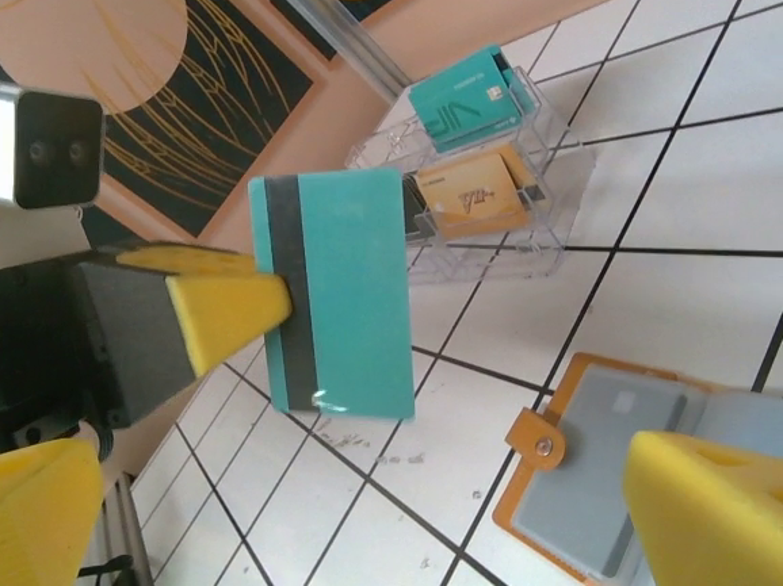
**If the gripper must move away from the tan card at column 472, row 195, should it shift left or right in this view?**
Left

**If the gripper was sweeping leftward in the camera view to line up with the tan card at column 472, row 195 and stopped now, which describes its error, stopped short or overshot?**
Overshot

